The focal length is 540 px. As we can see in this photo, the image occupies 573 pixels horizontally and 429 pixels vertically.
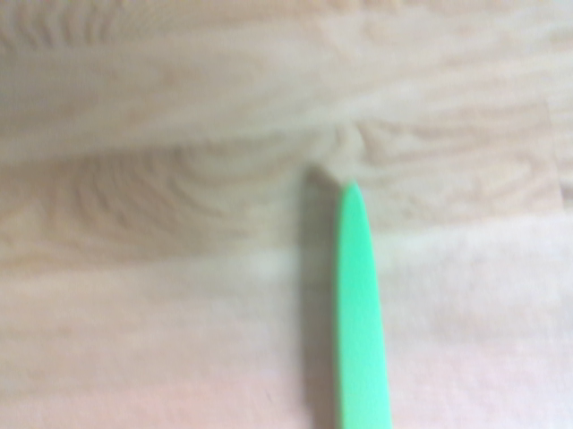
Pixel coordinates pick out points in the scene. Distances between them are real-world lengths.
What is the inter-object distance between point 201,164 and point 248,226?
33mm

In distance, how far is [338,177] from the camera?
0.227 m

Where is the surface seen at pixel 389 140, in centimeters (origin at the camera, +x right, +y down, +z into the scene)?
(4.3, -2.9, 22.8)

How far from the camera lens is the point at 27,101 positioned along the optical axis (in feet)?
0.760

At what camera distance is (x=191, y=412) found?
21.9 centimetres

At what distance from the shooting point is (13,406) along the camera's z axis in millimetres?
219

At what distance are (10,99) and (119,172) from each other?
0.056 m

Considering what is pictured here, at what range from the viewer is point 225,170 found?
0.747ft

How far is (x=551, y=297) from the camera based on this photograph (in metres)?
0.221

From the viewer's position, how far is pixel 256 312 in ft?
0.729

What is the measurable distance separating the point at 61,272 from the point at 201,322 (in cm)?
6.1

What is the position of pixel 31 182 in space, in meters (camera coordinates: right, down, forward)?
(-0.107, -0.011, 0.228)

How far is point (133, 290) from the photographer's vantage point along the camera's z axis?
22.3cm

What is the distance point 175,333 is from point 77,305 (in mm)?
42

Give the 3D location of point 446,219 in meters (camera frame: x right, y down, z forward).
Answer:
(0.065, 0.004, 0.225)

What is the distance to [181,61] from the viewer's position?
23.3cm

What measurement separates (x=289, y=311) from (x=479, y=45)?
0.138 meters

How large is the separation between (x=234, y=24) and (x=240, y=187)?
0.071 m
